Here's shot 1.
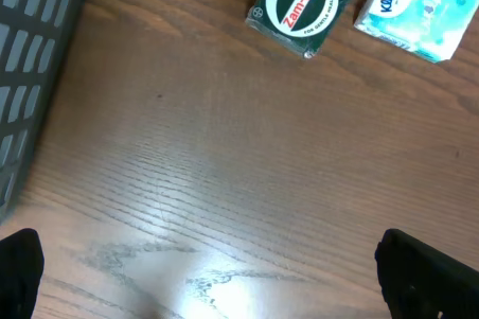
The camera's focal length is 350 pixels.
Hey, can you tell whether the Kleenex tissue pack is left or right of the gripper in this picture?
Right
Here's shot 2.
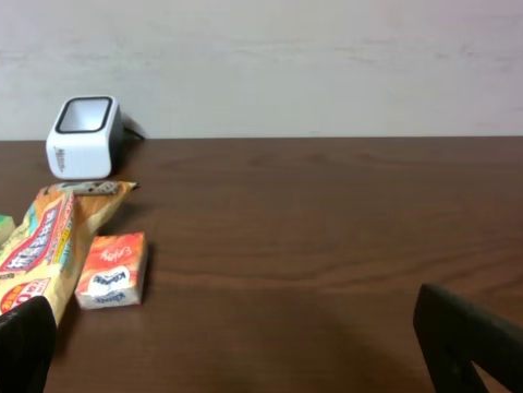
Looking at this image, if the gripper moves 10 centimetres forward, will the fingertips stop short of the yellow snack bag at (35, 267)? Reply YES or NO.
YES
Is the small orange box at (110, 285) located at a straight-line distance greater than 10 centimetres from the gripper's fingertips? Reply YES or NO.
YES
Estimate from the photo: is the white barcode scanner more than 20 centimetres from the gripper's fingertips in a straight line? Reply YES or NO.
YES
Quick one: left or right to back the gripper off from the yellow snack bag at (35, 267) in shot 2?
Right
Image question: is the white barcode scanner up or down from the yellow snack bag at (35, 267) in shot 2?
Up
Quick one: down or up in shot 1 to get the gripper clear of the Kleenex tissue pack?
Down
